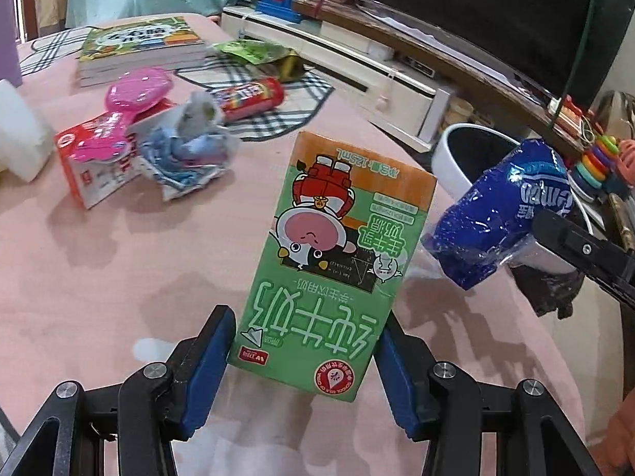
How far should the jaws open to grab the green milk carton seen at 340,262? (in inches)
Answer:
I'd put it at 1.7 inches.
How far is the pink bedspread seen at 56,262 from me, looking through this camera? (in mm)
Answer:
Approximately 146 millimeters.
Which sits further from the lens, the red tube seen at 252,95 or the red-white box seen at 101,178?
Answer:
The red tube, by depth.
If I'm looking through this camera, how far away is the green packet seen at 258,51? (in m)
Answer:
Looks like 0.332 meters.
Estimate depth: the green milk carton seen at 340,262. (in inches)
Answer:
It's 3.8 inches away.
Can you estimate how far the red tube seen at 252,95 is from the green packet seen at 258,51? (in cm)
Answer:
Just about 12.1 centimeters.
